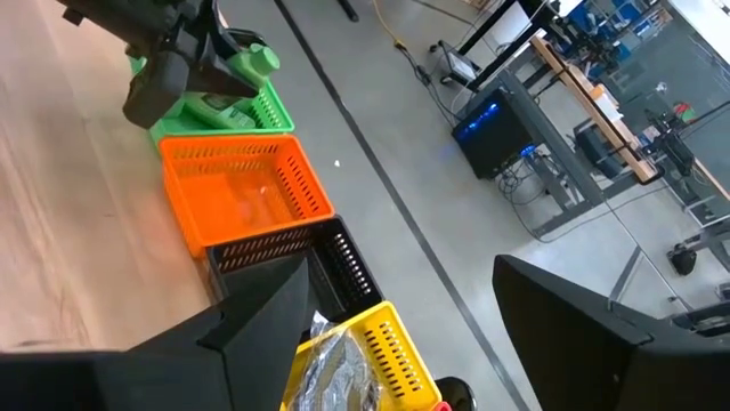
### How far away does point column 548, row 91 sit from the point where this was shot? Tell me briefly.
Point column 548, row 91 sits about 3.19 m away.

### Can you measure point column 548, row 91 to point column 237, row 301? Tell me briefly.
Just about 3.63 m.

### quick q: point column 569, row 258 under 2 m from the cam? Return a boolean.
false

### How far apart, point to point, are point column 408, row 370 and point column 475, row 177? Tell me briefly.
They're about 2.50 m apart.

